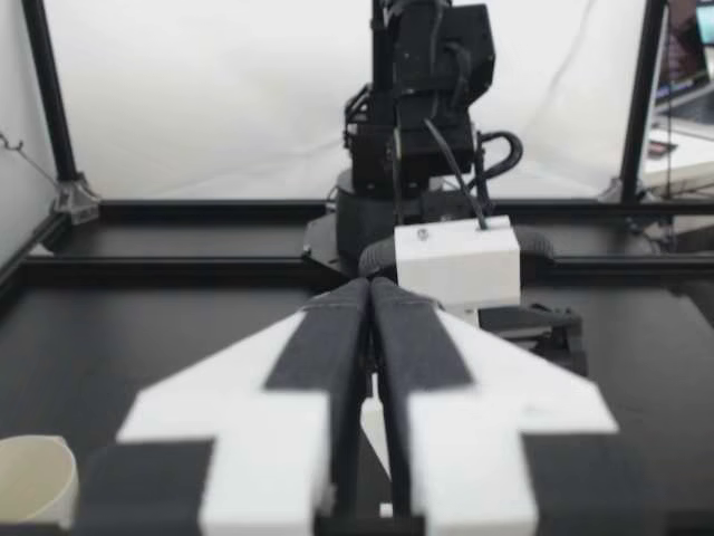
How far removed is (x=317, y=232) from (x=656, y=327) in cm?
36.5

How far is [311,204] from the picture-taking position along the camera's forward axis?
0.883 m

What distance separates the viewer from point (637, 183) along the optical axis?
2.996ft

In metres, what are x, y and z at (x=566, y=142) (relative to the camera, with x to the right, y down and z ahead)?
(0.239, -0.156, 0.912)

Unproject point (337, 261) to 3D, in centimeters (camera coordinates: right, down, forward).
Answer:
(-4.4, -0.2, 73.4)

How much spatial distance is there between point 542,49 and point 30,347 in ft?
2.136

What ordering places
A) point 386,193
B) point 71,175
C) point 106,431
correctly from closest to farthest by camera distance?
point 106,431, point 386,193, point 71,175

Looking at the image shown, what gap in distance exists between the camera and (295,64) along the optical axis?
0.856m

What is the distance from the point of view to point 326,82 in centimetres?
87.0

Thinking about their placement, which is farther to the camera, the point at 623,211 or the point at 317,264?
the point at 623,211

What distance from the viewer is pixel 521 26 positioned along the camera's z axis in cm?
84.9

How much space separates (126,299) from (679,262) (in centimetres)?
58.2

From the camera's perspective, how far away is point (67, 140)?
82.3 centimetres

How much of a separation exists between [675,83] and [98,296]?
113.7 cm

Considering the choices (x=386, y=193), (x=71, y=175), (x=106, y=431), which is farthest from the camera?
(x=71, y=175)

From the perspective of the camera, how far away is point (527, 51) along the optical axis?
0.863 m

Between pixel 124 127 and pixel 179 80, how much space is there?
90 mm

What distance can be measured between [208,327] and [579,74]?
53.8 centimetres

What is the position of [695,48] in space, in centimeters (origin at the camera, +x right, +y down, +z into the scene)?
(61.4, -42.0, 138.4)

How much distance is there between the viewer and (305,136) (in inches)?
35.48

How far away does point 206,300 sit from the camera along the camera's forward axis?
721 mm

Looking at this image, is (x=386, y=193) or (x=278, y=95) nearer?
(x=386, y=193)

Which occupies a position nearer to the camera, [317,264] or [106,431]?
[106,431]
